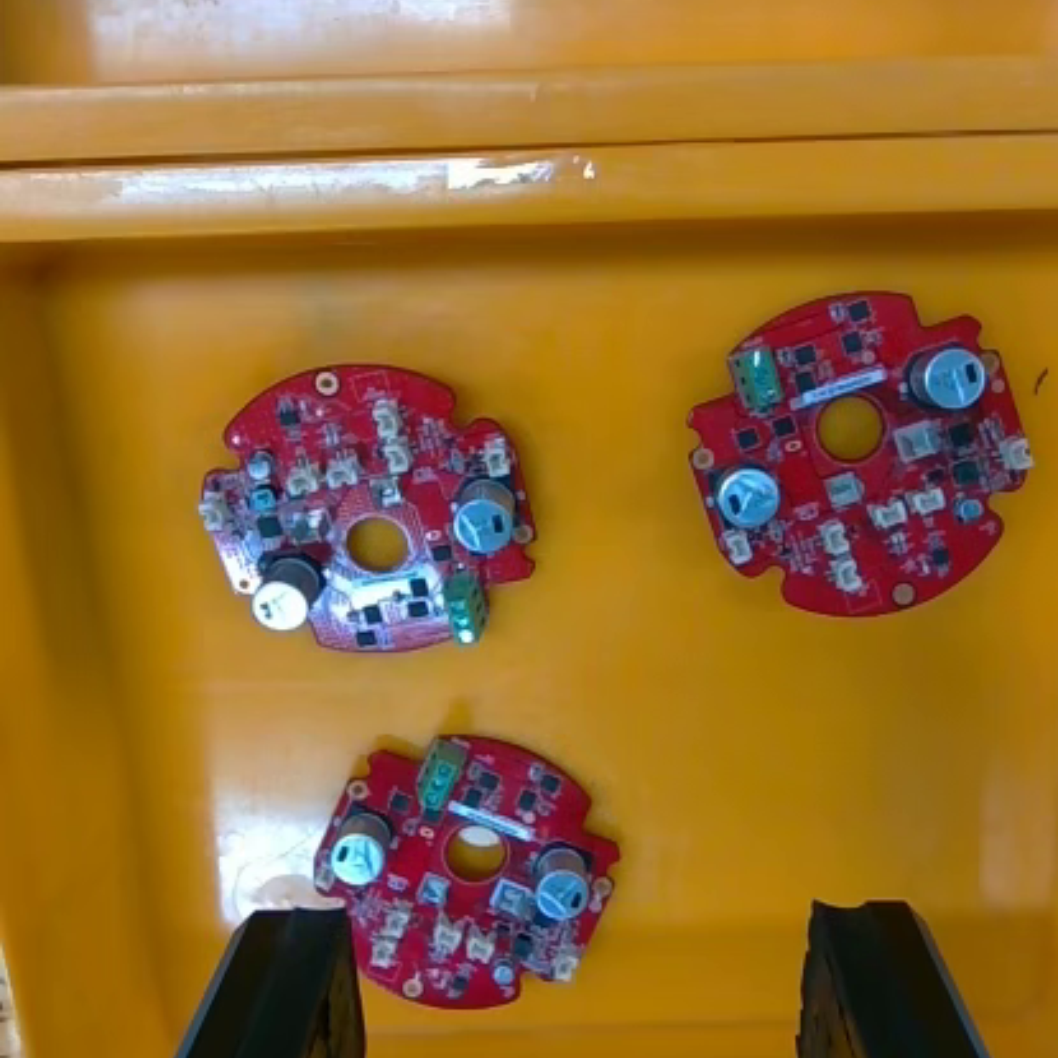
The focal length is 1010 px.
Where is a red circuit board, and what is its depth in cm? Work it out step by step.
Pixel: (406, 865)
Edges: (336, 813), (590, 932)
Apparent size = √((590 - 336)² + (932 - 813)²) = 280 px
Real size ≈ 9.0 cm
Distance = focal length × real size / apparent size = 1010 × 9.0 / 280 = 32.5 cm
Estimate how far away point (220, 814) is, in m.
0.32
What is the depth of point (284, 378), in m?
0.28
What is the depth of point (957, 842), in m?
0.32
